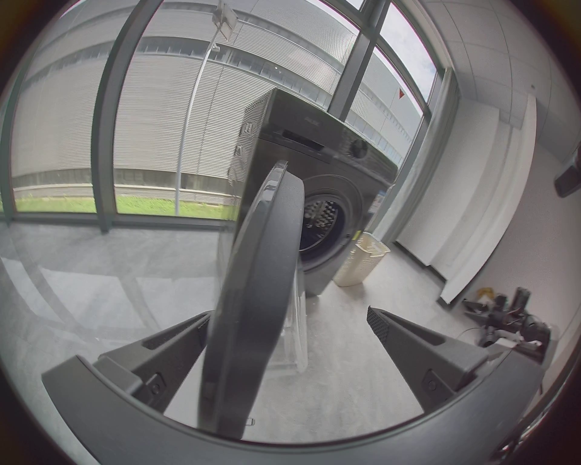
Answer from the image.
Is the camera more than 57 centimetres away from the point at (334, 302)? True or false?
true
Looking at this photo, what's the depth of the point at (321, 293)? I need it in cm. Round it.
The depth is 94 centimetres.
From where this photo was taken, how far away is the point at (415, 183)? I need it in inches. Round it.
Maybe 65 inches.
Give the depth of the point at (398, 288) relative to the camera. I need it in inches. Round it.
Somewhere near 53 inches.
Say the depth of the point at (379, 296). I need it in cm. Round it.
114 centimetres.
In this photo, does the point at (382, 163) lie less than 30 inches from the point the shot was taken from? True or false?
true
